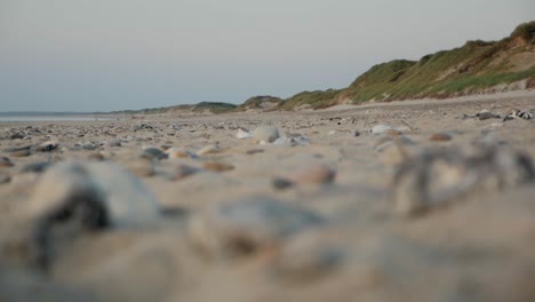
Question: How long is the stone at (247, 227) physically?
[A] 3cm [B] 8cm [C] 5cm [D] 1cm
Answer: C

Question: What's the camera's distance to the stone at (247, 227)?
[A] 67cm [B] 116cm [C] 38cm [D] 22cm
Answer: D

